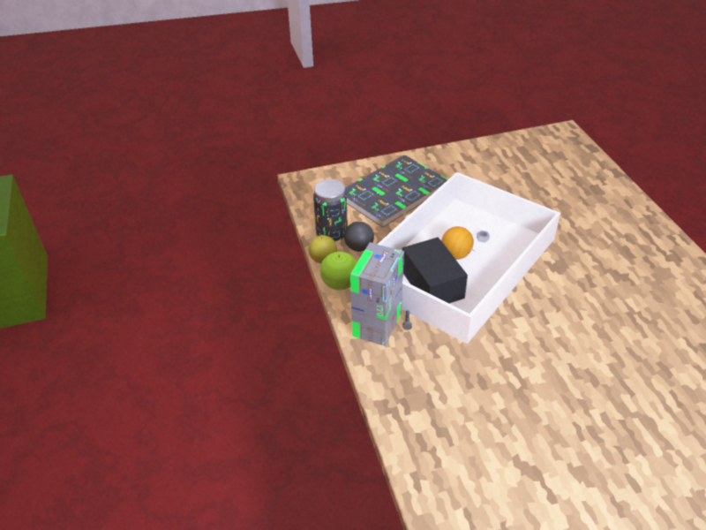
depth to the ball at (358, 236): 1.5 m.
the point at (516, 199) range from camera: 1.6 m.
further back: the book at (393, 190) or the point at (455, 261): The book at (393, 190).
